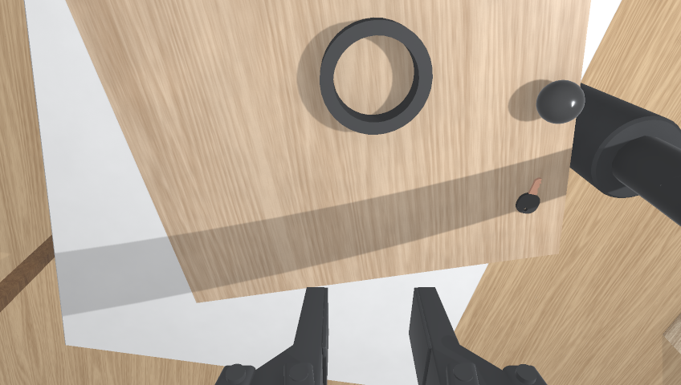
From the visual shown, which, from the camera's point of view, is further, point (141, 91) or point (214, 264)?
point (214, 264)

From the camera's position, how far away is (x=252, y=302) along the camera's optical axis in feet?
1.66

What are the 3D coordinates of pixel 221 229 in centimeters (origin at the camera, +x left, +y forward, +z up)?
(13.5, 45.2, -4.2)

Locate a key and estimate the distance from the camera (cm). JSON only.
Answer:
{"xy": [529, 199], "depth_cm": 43.9}

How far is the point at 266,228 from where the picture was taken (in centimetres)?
45.3

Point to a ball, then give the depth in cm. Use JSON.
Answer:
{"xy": [560, 102], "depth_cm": 35.4}

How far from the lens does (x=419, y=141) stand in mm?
408

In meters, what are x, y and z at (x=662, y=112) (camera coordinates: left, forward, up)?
(-1.115, 1.390, 0.277)

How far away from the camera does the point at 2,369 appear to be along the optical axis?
6.272 feet

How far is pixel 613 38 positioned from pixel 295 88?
1.33 metres

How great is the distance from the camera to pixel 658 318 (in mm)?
1860

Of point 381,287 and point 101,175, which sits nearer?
point 101,175

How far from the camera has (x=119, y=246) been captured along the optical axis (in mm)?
460

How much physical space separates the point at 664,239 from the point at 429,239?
5.607 feet

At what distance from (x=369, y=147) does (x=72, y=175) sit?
1.014 ft

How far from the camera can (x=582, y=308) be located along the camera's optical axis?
1.82 metres

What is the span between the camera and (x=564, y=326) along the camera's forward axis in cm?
186.7

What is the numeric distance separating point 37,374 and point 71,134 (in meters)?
2.17
